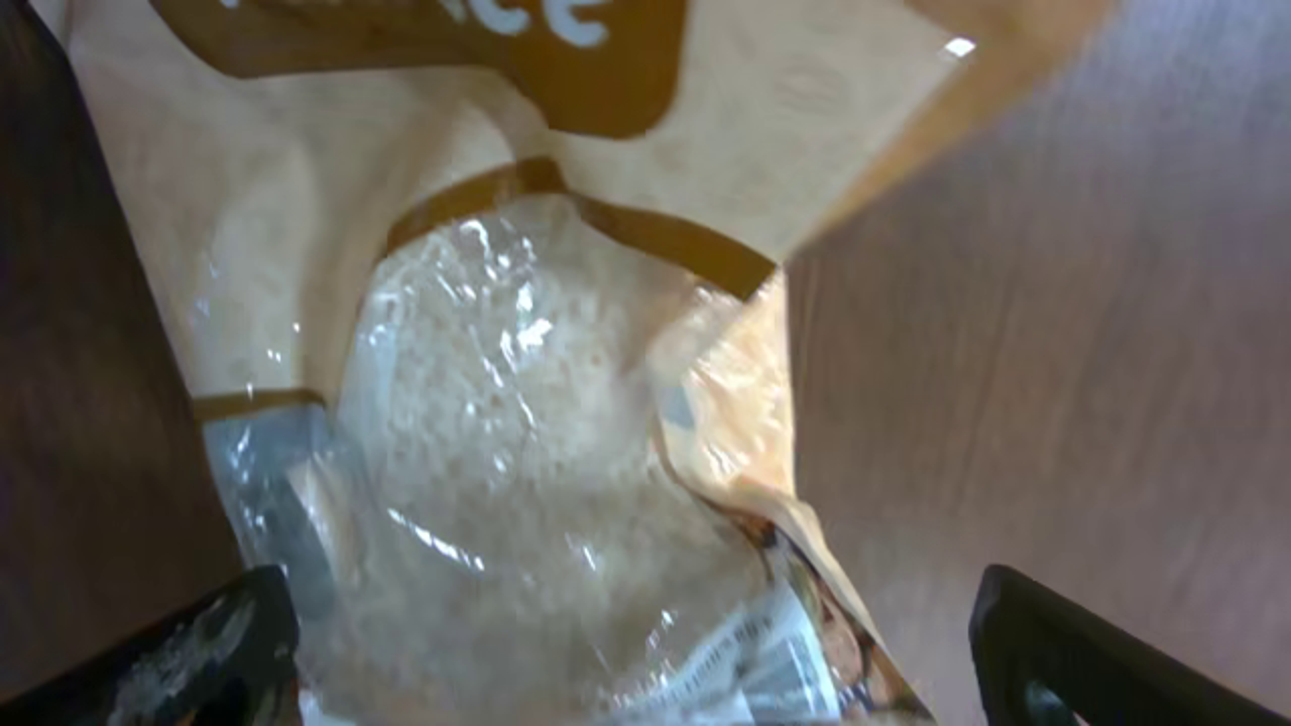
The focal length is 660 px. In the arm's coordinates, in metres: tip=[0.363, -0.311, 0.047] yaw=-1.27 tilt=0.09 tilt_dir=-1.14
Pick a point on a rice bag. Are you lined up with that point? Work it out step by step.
Rice bag: pixel (523, 384)
Going straight down, the gripper lands at: (625, 490)
Gap right in the picture: about -0.017 m
Gap up in the picture: about 0.024 m
Picture right, in the arm's axes = (cos(yaw), sin(yaw)) = (cos(-1.27), sin(-1.27)) = (0.296, -0.955)
Picture up, in the arm's axes = (-sin(yaw), cos(yaw)) = (0.955, 0.296)
Move = gap right * picture right + gap up * picture up = -0.017 * (0.296, -0.955) + 0.024 * (0.955, 0.296) = (0.018, 0.023) m
Target = tip + move = (0.363, -0.311) + (0.018, 0.023) = (0.381, -0.288) m
Distance to move = sqrt(0.018^2 + 0.023^2) = 0.029 m
Lined up (within 0.02 m)? 0.029 >= 0.02, so no
